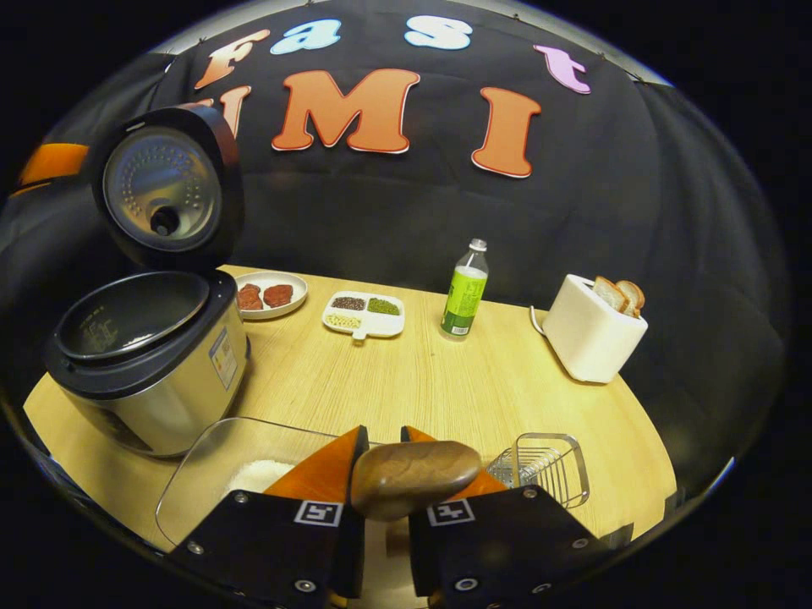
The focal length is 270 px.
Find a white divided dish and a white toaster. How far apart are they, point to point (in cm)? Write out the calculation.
White divided dish: at (363, 314), depth ≈ 55.0 cm
White toaster: at (587, 331), depth ≈ 37.4 cm
Offset across the image ≈ 40.4 cm
Depth offset = 55.0 − 37.4 = 17.6 cm
Straight-line distance = √(offset across the image² + depth offset²) = √(40.4² + 17.6²) = 44.1 cm
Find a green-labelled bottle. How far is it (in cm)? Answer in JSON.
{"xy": [464, 290], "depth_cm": 45.7}
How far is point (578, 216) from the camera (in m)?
0.558
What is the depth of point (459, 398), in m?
0.363
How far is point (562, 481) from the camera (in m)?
0.211
